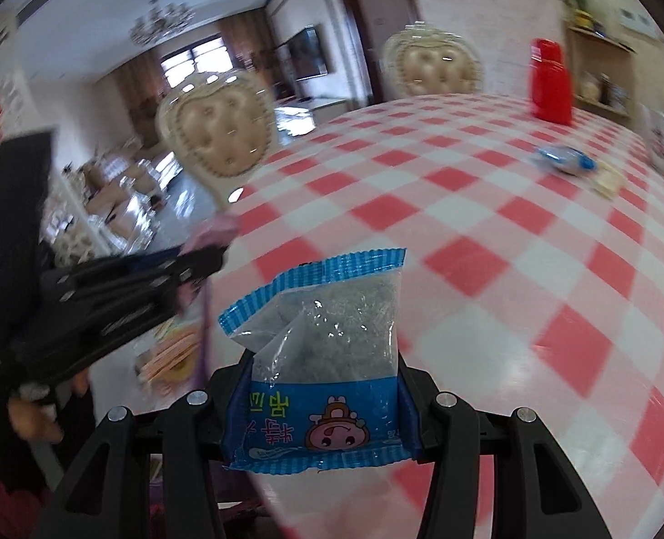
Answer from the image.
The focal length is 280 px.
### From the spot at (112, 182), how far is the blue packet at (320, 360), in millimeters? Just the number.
3124

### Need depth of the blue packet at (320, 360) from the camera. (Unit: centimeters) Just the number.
9

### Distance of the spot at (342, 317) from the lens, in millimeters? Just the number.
96

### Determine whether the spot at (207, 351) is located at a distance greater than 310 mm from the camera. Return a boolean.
false

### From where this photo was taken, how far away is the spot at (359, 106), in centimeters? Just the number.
269

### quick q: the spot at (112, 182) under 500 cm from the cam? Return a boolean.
true

